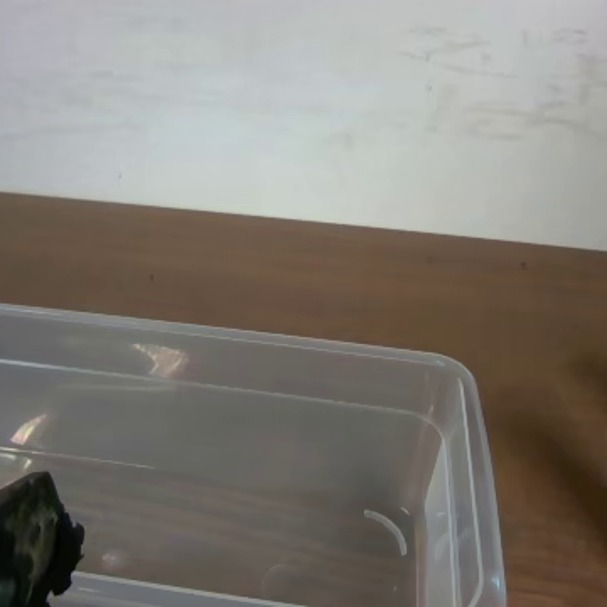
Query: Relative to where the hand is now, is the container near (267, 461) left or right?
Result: Left.
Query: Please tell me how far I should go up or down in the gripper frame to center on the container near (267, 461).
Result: 0.134 m down.
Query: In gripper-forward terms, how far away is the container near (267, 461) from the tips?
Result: 0.166 m.
